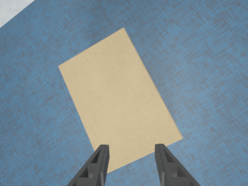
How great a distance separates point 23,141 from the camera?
0.242 m

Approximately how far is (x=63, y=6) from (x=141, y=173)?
10.19 inches

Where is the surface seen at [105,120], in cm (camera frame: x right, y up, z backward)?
(-1.6, -2.3, -14.1)

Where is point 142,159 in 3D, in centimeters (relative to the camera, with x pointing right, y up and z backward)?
(2.3, -8.1, -20.4)

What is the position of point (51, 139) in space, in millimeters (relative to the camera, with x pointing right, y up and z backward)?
(-101, -64, -233)

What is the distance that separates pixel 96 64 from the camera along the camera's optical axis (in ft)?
0.487

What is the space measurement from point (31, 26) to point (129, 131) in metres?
0.235

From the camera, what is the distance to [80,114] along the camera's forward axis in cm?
14.7

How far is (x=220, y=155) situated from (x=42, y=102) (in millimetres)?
239

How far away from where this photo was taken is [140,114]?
135 mm

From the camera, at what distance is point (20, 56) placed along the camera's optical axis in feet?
0.848

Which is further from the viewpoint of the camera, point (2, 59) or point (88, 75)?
point (2, 59)

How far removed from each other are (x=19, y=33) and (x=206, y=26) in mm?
271

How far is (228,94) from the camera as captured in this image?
191mm

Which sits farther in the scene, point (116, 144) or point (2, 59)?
point (2, 59)

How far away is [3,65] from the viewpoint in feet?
0.866

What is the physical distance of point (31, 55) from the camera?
25.4 cm

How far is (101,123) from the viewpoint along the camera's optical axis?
0.142m
